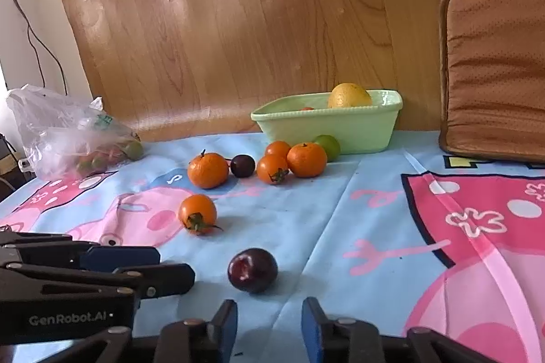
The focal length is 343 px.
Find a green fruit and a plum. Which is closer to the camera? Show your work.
Green fruit: pixel (329, 145), depth ≈ 33.1 cm
Plum: pixel (254, 270), depth ≈ 17.8 cm
Compare the depths: 17.8 < 33.1
Closer: plum
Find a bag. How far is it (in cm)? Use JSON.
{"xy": [70, 135], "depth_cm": 47.5}
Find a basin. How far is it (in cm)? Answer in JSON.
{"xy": [368, 130], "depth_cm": 33.2}
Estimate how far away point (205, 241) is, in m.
0.25
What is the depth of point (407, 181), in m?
0.27
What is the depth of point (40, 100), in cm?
43.4
